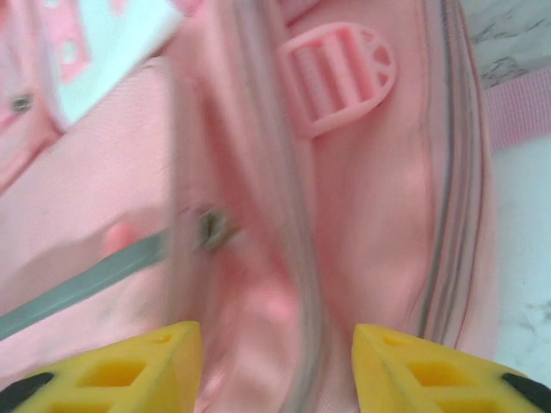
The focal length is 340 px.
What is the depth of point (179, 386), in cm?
7.5
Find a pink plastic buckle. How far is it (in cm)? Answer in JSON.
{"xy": [339, 77], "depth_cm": 12.6}
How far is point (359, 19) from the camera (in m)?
0.134
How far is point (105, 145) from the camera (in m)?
0.145
